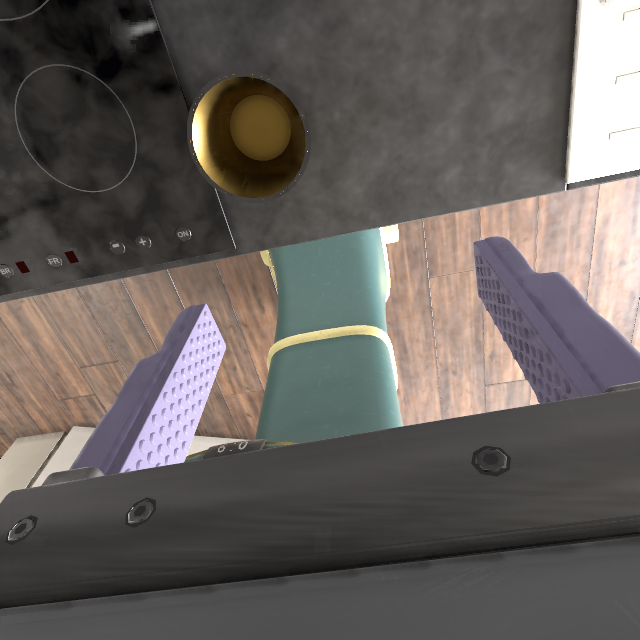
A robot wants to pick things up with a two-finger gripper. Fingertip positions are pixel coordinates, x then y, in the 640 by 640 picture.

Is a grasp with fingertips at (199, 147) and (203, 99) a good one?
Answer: No

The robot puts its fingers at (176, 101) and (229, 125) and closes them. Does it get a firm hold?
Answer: Yes

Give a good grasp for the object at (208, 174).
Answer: [[225, 48], [234, 113]]

